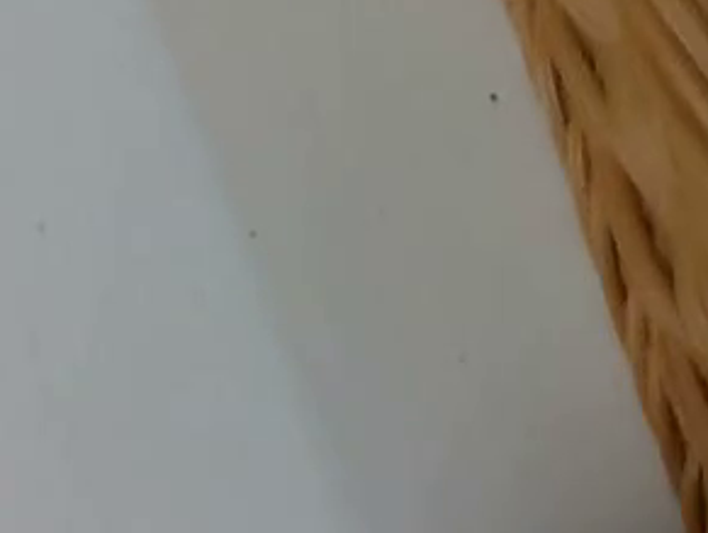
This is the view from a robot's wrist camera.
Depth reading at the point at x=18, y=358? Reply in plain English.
19.1 cm or so.

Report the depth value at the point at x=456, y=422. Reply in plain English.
21.2 cm from the camera.

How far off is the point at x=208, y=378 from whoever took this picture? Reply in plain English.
It's roughly 20.0 cm from the lens.

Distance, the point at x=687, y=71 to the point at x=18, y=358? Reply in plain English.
Straight line: 9.0 cm.

